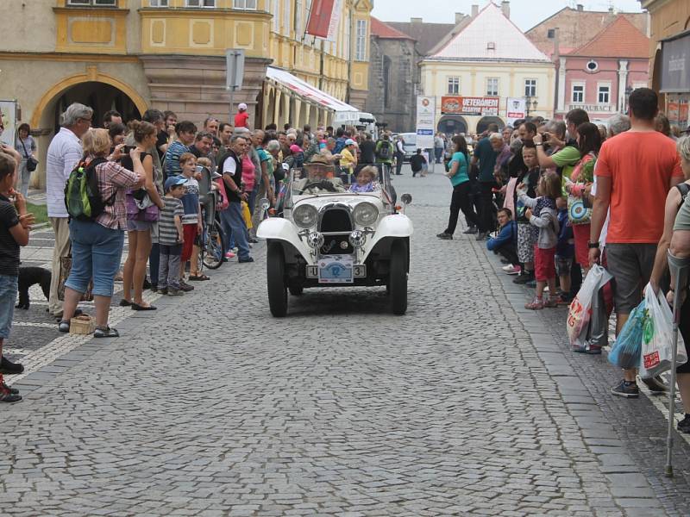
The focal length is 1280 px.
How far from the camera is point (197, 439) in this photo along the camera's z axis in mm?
7156

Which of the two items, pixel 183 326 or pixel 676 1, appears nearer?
pixel 183 326

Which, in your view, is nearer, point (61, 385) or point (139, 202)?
point (61, 385)

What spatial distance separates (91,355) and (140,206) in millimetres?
2589

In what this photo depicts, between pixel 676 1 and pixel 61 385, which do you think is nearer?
pixel 61 385

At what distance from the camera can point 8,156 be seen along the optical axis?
8.33 m

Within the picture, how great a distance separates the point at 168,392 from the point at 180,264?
564cm

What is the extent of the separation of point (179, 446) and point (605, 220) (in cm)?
343

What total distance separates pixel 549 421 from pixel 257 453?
1916 mm

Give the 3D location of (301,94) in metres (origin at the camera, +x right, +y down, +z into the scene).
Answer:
(-1.25, -4.71, 36.72)

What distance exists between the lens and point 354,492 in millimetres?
6062

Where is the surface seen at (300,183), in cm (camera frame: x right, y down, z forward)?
(-46, -77, 1328)

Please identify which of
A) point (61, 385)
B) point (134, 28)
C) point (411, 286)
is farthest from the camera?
point (134, 28)

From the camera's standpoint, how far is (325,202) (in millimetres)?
12648

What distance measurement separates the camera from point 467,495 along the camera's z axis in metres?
6.05

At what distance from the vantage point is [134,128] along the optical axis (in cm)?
1219

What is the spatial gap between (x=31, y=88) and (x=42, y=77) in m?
0.36

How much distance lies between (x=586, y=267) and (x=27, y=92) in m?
21.8

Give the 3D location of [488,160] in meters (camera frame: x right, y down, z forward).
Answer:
(2.34, -1.60, 20.91)

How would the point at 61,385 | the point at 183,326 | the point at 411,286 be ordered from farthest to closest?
the point at 411,286
the point at 183,326
the point at 61,385

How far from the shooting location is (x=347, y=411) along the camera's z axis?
7.89 m

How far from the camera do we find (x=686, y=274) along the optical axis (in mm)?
6848

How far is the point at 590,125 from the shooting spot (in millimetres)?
10727
